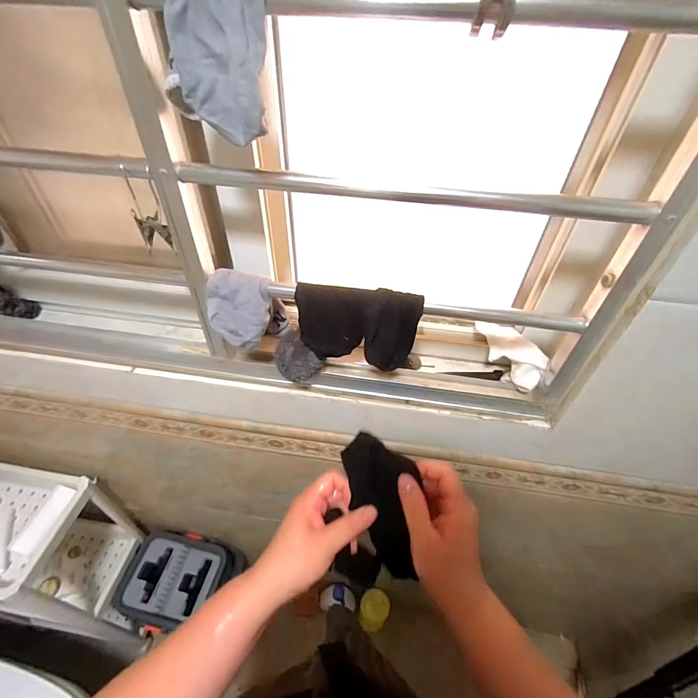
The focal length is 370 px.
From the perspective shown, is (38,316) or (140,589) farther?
(140,589)

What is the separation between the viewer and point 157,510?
1.00 metres

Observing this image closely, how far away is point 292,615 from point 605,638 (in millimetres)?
957

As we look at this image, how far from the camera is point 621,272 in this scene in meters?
0.35

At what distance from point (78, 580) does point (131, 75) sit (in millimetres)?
1194

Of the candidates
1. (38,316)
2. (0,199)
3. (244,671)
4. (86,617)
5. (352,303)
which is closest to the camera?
(352,303)

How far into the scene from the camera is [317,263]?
65.4 centimetres

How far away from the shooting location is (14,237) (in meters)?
0.57

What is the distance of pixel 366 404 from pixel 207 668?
0.32m

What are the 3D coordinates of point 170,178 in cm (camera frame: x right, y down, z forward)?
(-16.9, -16.1, 35.2)

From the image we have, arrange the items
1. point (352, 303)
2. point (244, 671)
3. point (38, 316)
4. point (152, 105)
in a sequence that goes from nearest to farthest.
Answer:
point (152, 105) < point (352, 303) < point (38, 316) < point (244, 671)

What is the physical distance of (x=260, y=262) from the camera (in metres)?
0.49

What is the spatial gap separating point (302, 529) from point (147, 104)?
15.43 inches

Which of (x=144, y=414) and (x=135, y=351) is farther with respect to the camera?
(x=144, y=414)

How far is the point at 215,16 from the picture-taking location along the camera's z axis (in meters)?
0.26

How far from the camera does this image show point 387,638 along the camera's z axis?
1152mm

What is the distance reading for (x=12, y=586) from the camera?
0.66 metres

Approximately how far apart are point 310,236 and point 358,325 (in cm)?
26.6

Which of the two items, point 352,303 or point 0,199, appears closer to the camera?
point 352,303

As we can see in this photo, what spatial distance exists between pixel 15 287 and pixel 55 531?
1.612ft

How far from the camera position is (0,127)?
502mm

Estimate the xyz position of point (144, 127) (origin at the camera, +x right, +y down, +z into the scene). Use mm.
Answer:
(-177, -192, 322)

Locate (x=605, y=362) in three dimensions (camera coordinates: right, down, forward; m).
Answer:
(0.283, 0.015, 0.412)
